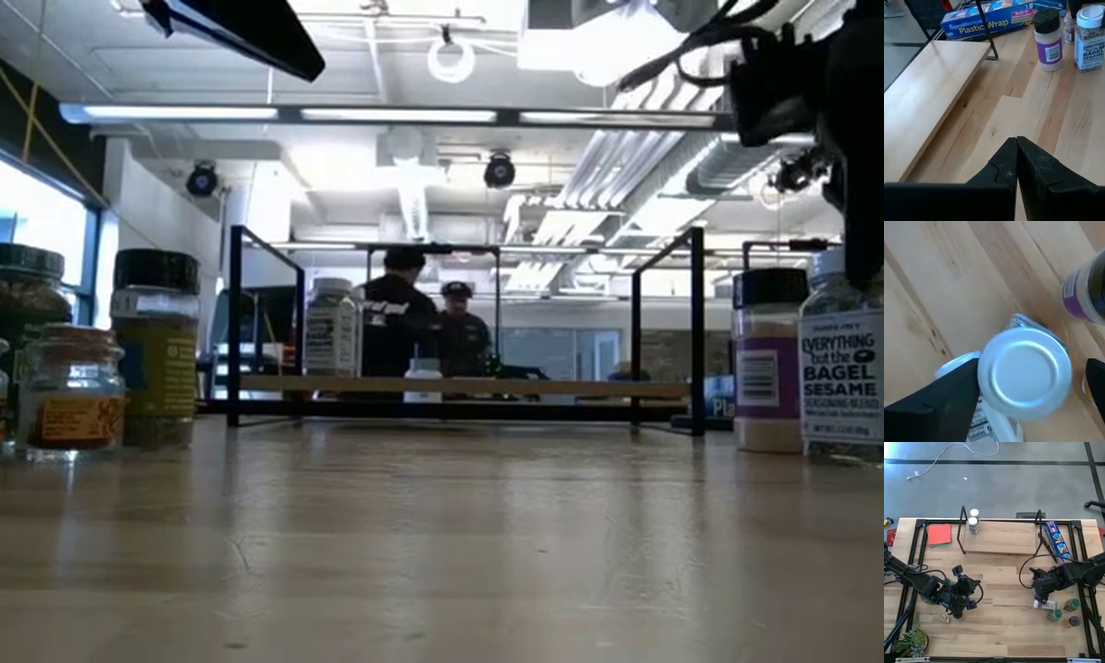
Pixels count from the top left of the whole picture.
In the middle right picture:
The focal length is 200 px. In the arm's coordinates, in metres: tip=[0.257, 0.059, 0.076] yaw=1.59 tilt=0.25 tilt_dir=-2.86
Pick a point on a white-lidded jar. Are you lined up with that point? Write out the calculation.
White-lidded jar: at (1025, 374)
Spot straight below the gripper: (1035, 366)
Offset right in the picture ≈ -0.005 m
Offset up in the picture ≈ 0.003 m
Picture right, in the arm's axes = (cos(yaw), sin(yaw)) = (cos(1.59), sin(1.59)) = (-0.019, 1.000)
Picture up, in the arm's axes = (-sin(yaw), cos(yaw)) = (-1.000, -0.019)
Move = offset right × picture right + offset up × picture up = -0.005 × (-0.019, 1.000) + 0.003 × (-1.000, -0.019) = (-0.003, -0.005) m
Goal = tip + move = (0.257, 0.059) + (-0.003, -0.005) = (0.254, 0.054) m
Distance to move = √((-0.003)² + (-0.005)²) = 0.006 m
Lined up (within 0.02 m)? 0.006 < 0.02, so yes
